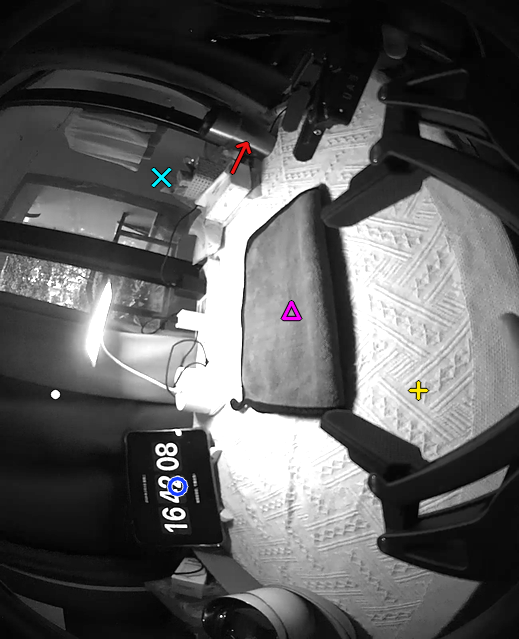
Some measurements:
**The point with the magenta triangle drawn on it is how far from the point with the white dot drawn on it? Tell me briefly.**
Just about 0.468 m.

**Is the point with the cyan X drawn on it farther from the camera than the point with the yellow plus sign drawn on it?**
Yep.

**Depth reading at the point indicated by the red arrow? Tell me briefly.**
The point indicated by the red arrow sits about 0.433 m away.

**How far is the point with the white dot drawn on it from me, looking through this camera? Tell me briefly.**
0.342 m.

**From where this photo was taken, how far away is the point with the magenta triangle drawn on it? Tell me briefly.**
Looks like 0.316 m.

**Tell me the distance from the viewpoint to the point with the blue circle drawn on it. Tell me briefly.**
Looks like 0.373 m.

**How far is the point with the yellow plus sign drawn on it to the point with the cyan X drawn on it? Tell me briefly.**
About 2.525 m apart.

